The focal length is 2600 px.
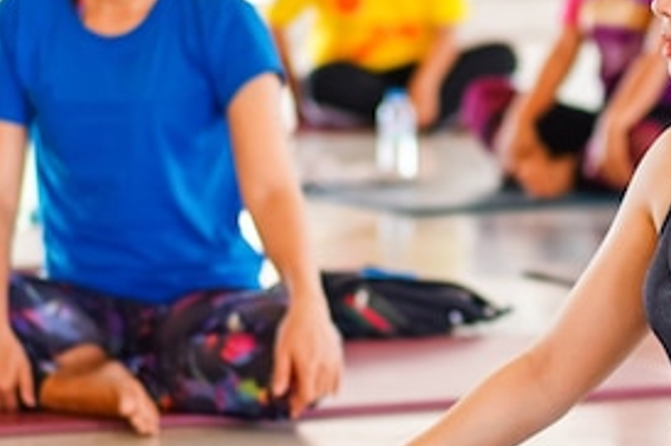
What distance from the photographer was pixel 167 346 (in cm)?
405

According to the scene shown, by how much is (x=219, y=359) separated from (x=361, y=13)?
430cm

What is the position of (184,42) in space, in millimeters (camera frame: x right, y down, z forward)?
(-228, -273, 3985)

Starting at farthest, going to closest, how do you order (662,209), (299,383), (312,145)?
(312,145) > (299,383) > (662,209)

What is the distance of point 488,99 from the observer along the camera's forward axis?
24.8 ft

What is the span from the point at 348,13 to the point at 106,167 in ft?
13.7

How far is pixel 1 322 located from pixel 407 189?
320 centimetres

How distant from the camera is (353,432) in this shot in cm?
394

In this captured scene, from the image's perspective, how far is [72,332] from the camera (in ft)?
13.4

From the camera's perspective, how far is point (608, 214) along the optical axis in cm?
657

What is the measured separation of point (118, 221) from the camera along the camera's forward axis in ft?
13.4

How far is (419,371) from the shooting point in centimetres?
439

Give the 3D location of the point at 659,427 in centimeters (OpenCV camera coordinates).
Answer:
(49, 31, 393)

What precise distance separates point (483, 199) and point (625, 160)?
1.61ft

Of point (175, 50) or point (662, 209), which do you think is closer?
point (662, 209)

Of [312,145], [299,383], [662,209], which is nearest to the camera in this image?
[662,209]

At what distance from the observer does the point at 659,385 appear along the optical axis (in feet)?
13.9

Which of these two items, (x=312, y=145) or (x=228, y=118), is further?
(x=312, y=145)

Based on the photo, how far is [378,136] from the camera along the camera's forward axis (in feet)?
27.4

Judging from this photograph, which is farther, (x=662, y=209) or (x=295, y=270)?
(x=295, y=270)

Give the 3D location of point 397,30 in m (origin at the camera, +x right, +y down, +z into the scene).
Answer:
(0.20, -0.60, 8.19)

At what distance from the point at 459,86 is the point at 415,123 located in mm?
653

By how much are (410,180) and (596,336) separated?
475 centimetres
